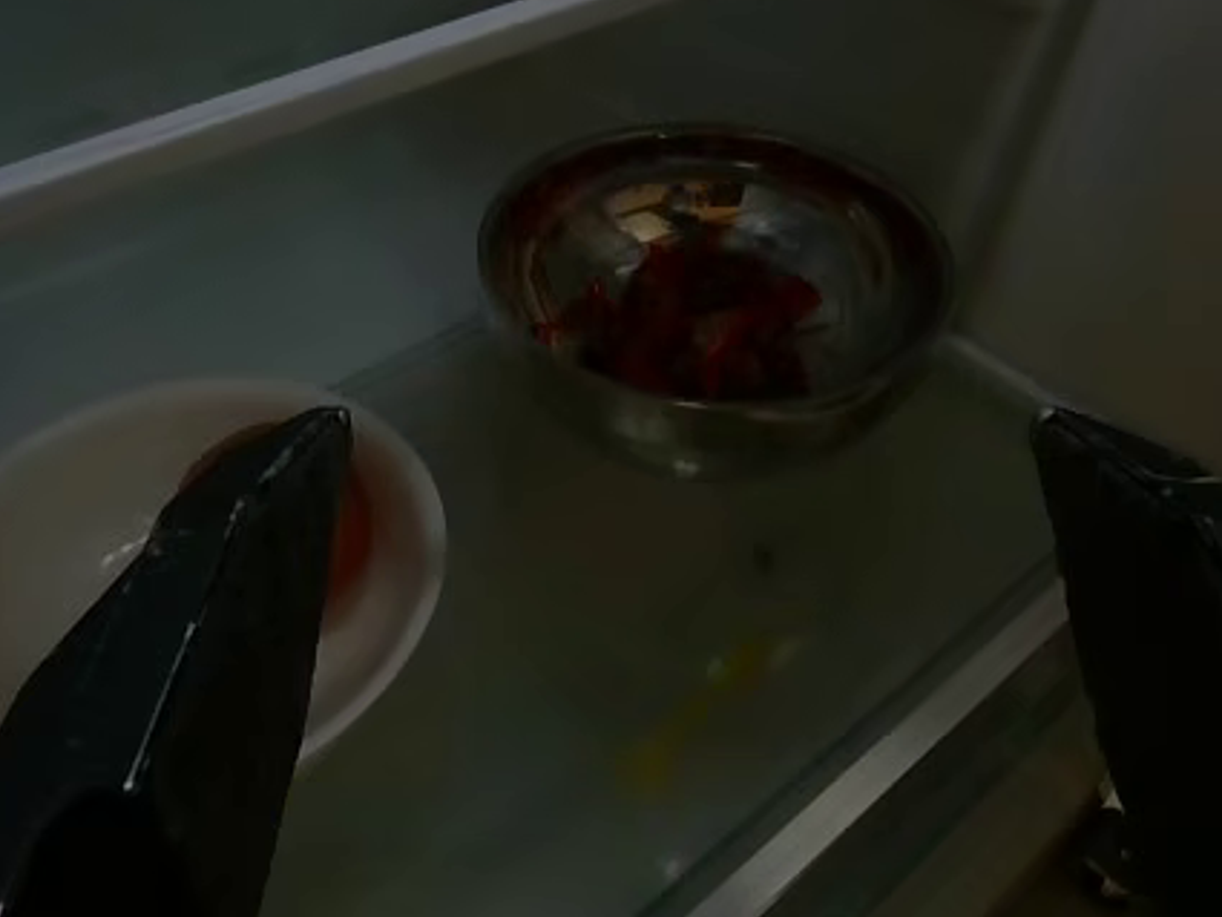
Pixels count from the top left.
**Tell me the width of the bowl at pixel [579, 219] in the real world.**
17.2 centimeters

